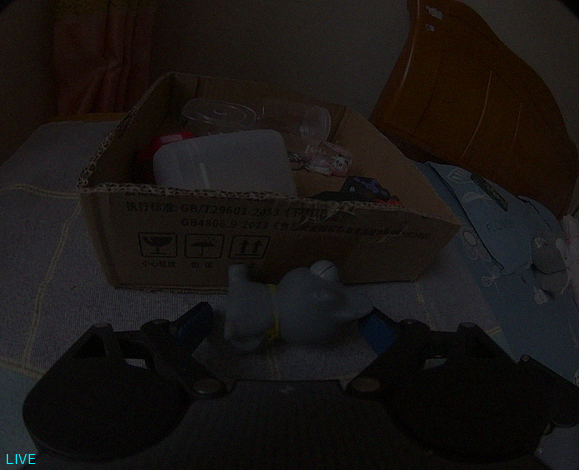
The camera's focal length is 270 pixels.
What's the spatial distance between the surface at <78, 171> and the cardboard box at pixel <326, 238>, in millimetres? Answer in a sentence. I get 237 millimetres.
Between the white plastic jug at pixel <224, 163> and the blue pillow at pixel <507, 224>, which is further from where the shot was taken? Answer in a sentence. That's the blue pillow.
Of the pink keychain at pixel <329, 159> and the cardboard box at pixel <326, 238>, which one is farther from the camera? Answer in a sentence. That would be the pink keychain.
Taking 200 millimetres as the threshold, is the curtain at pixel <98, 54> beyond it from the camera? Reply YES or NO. YES
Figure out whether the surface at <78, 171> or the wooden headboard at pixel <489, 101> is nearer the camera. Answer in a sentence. That's the surface at <78, 171>.
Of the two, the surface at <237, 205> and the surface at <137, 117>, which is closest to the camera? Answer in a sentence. The surface at <237, 205> sits closer.
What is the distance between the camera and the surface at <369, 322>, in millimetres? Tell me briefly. Roughly 125 millimetres.
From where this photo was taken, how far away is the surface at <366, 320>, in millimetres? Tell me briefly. 128 millimetres or so.
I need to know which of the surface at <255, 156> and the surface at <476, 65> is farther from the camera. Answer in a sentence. The surface at <476, 65> lies farther out.
